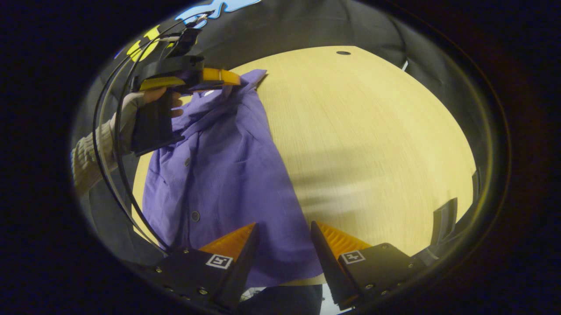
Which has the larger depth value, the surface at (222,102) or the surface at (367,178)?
The surface at (222,102).
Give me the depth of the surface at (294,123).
22.4 centimetres.
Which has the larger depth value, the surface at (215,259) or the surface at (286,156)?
The surface at (286,156).
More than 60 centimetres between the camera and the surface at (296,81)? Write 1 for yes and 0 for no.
0
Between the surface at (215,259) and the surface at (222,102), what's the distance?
32.4 centimetres.
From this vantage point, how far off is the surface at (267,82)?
31.9 centimetres.
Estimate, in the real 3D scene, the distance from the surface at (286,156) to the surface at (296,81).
22.7 centimetres.
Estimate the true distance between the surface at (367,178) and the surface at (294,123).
14.8 centimetres.
